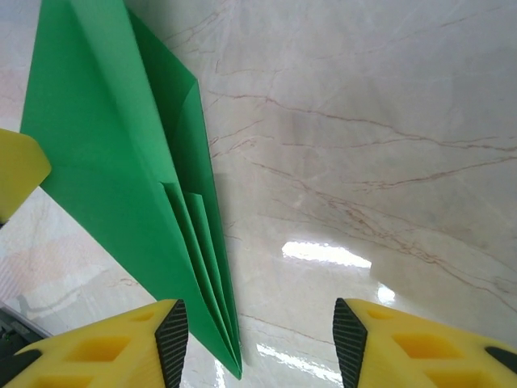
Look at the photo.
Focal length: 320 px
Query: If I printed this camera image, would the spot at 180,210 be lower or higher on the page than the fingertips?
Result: higher
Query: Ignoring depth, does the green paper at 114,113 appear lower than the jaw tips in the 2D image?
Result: no
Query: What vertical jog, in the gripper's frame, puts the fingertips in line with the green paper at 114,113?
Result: 1.8 inches up
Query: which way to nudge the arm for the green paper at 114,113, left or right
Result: left
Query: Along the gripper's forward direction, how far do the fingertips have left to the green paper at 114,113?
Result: approximately 2.6 inches
